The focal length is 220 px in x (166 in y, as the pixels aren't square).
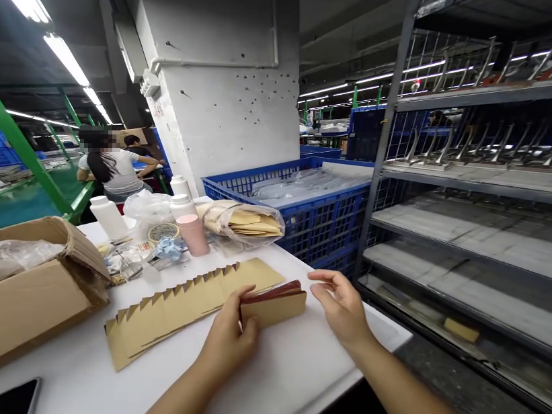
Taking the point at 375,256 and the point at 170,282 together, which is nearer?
the point at 170,282

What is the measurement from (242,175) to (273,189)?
317 millimetres

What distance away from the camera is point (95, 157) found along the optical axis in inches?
55.92

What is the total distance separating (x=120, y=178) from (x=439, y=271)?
1.980 m

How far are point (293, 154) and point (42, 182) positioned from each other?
50.25 inches

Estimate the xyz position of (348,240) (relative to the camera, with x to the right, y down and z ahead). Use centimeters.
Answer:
(32.5, 20.5, 107.4)

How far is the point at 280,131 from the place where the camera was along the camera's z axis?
1.254 metres

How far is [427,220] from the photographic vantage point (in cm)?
90.5

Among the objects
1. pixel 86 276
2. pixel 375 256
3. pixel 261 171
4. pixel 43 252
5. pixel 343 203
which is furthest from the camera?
pixel 261 171

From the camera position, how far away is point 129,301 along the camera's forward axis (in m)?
0.399

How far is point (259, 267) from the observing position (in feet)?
1.674

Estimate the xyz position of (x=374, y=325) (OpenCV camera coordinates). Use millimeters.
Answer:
(149, 245, 377)

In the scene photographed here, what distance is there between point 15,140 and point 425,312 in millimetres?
1946

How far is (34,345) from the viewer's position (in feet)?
1.005

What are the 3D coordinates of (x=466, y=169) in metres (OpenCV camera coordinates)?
(0.533, -0.144, 0.703)

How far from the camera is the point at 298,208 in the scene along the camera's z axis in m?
0.723

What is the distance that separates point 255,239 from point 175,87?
91.3 cm

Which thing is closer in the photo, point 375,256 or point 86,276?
point 86,276

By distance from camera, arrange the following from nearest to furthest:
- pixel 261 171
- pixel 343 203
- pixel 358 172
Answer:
pixel 343 203, pixel 358 172, pixel 261 171

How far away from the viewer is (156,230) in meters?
0.617

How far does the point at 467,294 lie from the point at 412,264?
0.189 m

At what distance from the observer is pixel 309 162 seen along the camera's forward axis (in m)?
1.521

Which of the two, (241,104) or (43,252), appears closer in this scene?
(43,252)
